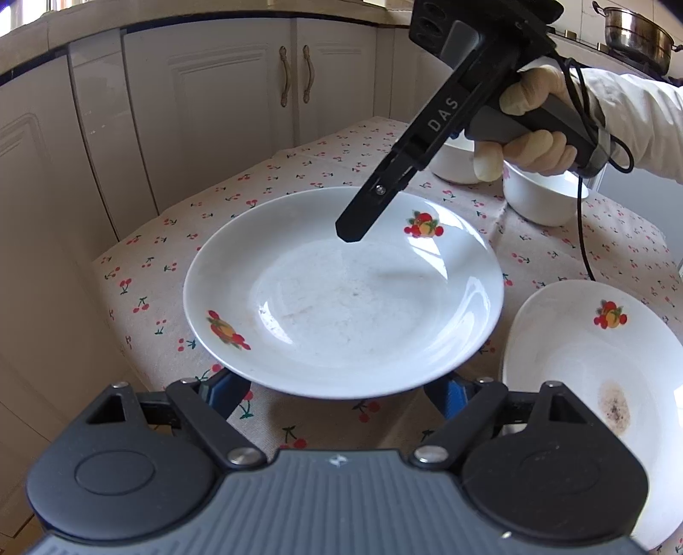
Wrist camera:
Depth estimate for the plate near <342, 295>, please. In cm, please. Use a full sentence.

The estimated depth of the plate near <342, 295> from the camera is 19.2 cm.

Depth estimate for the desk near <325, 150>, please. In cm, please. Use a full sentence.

The estimated depth of the desk near <325, 150> from the camera is 42.0 cm.

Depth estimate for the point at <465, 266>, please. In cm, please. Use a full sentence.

The estimated depth of the point at <465, 266> from the camera is 18.0 cm.

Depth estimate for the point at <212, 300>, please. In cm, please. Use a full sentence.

The estimated depth of the point at <212, 300> from the camera is 15.8 cm.

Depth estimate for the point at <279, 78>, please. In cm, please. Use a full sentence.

The estimated depth of the point at <279, 78> from the camera is 56.9 cm.

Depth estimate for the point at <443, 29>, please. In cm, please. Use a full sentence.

The estimated depth of the point at <443, 29> from the camera is 16.0 cm.

